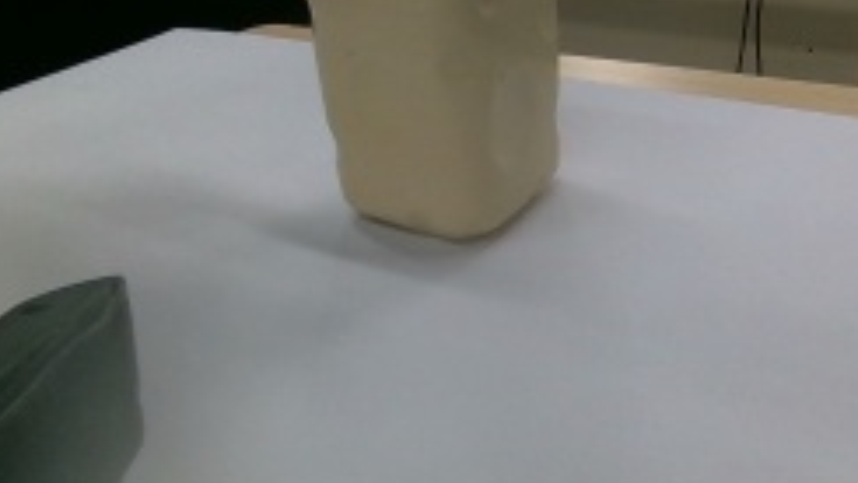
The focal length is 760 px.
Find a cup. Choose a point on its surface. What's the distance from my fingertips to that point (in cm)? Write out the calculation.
Where the fingertips would meet: pixel (496, 295), depth ≈ 11.2 cm
Cup: pixel (439, 78), depth ≈ 27.5 cm
Forward = object depth − fingertip depth = 27.5 − 11.2 = 16.3 cm
Right of the fingertips ≈ -0.8 cm
Down from the fingertips ≈ -6.9 cm
Distance = √(forward² + right² + down²) = √(16.3² + (-0.8)² + (-6.9)²) = 17.7 cm
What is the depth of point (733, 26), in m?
1.450
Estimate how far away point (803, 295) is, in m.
0.264
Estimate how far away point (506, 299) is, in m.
0.281
